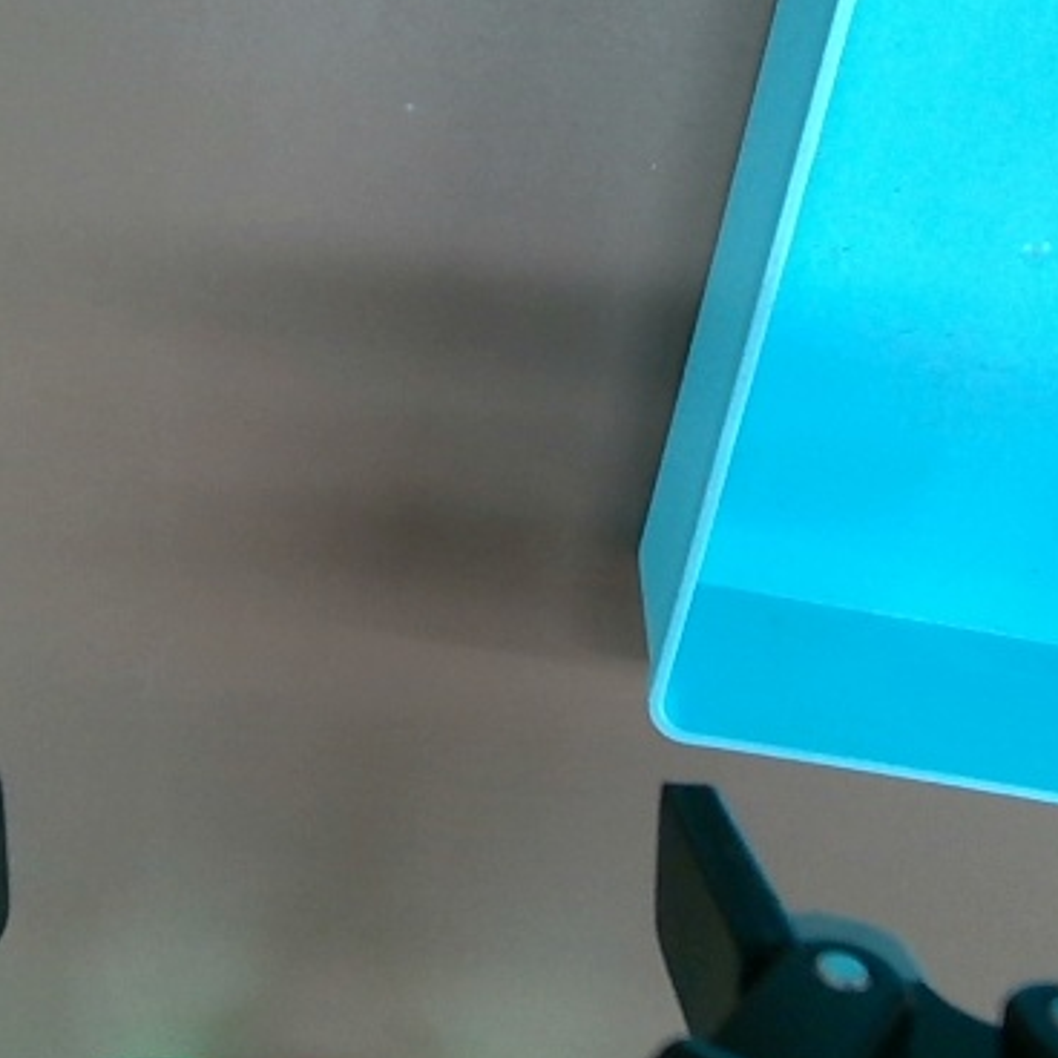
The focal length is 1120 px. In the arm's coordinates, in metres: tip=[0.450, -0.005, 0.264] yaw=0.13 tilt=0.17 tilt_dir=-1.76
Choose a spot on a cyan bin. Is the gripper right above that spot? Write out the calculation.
Cyan bin: at (1042, 263)
Going straight down, the gripper lands at: (418, 368)
Gap right in the picture ≈ 0.225 m
Gap up in the picture ≈ 0.040 m
Picture right, in the arm's axes = (cos(yaw), sin(yaw)) = (cos(0.13), sin(0.13)) = (0.992, 0.130)
Picture up, in the arm's axes = (-sin(yaw), cos(yaw)) = (-0.130, 0.992)
Move = gap right × picture right + gap up × picture up = 0.225 × (0.992, 0.130) + 0.040 × (-0.130, 0.992) = (0.218, 0.069) m
Target = tip + move = (0.450, -0.005) + (0.218, 0.069) = (0.668, 0.064) m
Distance to move = √(0.218² + 0.069²) = 0.229 m
Lined up (within 0.02 m)? 0.229 ≥ 0.02, so no
